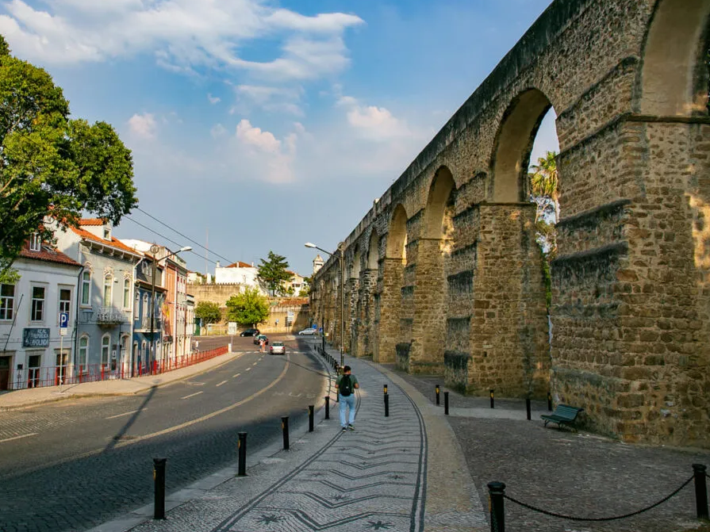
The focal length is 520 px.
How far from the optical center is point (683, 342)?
10.6 meters

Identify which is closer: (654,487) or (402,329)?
(654,487)

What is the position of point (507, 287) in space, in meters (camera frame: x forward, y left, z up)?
(17.96, -5.14, -0.73)

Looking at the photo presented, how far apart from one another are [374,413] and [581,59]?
10.5 metres

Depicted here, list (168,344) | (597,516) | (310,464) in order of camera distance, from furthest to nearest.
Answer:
(168,344), (310,464), (597,516)

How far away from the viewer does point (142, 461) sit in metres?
9.18

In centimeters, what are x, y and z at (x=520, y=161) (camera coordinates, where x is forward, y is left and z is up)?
(1788, -554, 352)

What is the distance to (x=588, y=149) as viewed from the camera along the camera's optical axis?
12.3 m

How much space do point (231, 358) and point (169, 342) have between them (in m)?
4.98

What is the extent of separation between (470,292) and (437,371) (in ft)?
28.7

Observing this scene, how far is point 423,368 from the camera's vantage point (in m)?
25.7

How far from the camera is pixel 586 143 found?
1236 cm

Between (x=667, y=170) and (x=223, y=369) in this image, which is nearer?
(x=667, y=170)

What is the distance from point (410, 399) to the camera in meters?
17.1

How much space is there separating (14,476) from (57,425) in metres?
5.63

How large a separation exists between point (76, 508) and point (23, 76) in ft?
45.1

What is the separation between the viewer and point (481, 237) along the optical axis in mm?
17977

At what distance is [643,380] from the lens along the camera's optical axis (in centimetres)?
1052

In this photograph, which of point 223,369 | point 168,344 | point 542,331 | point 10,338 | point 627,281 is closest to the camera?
point 627,281

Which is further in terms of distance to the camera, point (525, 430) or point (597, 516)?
point (525, 430)

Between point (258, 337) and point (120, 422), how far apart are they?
1886 inches

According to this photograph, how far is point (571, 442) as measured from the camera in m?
10.6

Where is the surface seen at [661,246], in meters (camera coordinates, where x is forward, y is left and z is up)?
(10.84, -6.18, 0.40)
